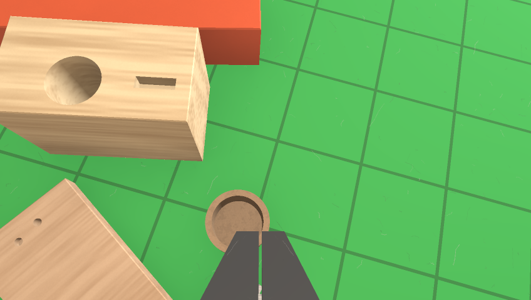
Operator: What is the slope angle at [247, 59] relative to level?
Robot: About 90 deg.
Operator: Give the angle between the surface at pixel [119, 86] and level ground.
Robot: About 0 deg.
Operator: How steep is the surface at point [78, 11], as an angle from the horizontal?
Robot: About 0 deg.
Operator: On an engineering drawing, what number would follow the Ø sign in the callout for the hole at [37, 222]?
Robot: About 0.5 cm.
